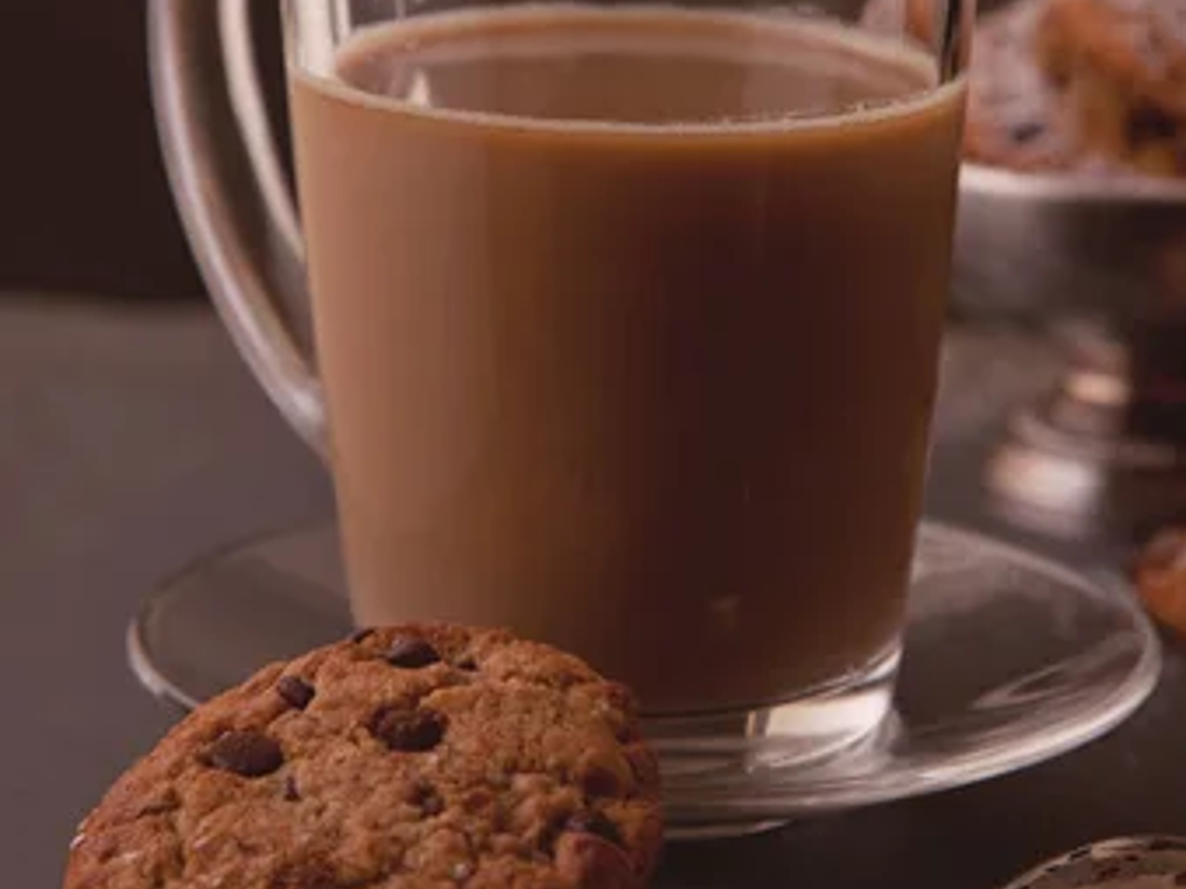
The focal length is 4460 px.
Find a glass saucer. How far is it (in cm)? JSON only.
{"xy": [939, 733], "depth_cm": 51.2}
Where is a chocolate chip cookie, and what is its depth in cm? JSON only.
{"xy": [365, 848], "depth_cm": 45.2}
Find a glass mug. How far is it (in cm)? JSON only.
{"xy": [603, 176], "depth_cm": 49.4}
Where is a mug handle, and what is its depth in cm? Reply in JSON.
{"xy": [225, 106], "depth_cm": 55.8}
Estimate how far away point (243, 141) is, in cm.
56.2
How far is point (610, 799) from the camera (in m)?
0.46
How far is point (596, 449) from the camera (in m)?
0.50
